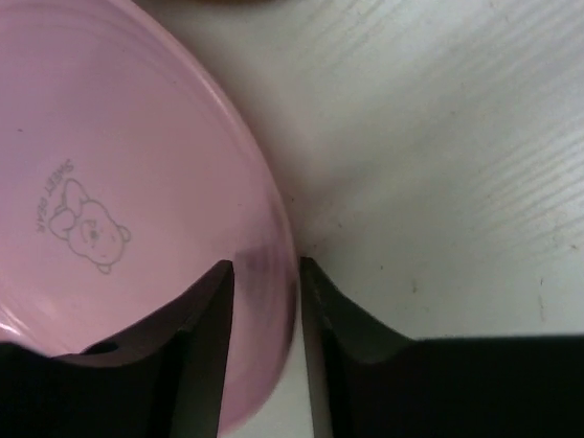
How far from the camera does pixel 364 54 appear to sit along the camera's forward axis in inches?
4.60

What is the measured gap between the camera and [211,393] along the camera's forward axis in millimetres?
97

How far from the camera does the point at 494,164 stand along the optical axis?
118 mm

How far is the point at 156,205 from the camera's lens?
152 millimetres

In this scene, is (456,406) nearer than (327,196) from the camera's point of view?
Yes

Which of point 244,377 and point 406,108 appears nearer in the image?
point 406,108

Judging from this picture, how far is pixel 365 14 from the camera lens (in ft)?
0.369

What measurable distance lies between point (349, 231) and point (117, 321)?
0.114 metres

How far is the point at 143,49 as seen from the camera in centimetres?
12.6

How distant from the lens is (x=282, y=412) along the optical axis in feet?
0.605

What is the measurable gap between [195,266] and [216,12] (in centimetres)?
8.9

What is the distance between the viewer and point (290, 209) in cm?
14.3

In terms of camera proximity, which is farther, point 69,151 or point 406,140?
point 69,151

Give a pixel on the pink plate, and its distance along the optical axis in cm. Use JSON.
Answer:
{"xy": [71, 169], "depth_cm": 15.7}

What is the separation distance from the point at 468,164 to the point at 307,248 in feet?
0.193

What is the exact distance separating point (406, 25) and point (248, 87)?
50 mm

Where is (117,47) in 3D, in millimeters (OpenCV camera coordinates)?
(-55, -54, 128)

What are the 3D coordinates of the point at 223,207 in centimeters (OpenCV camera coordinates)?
(-2.4, -0.4, 14.4)
